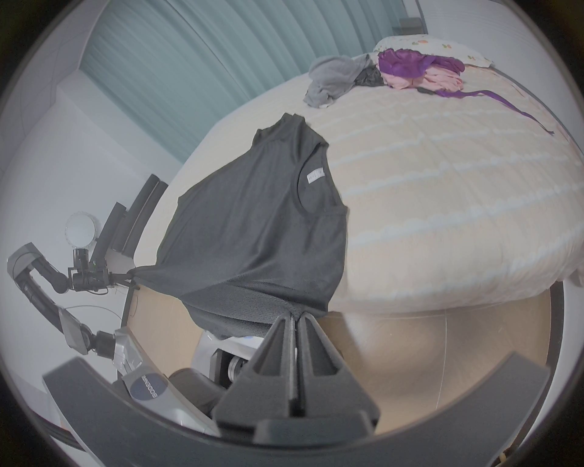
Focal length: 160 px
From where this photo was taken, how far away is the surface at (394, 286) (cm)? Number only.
15.1

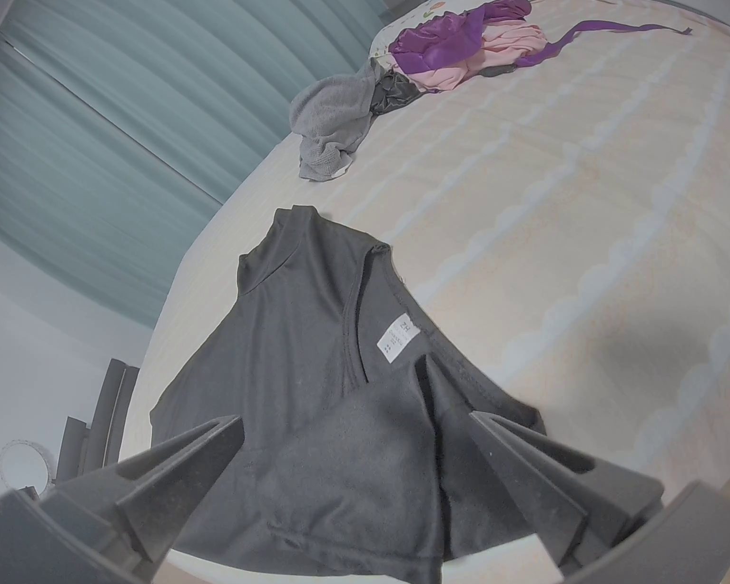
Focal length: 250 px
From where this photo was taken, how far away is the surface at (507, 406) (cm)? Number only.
10.9

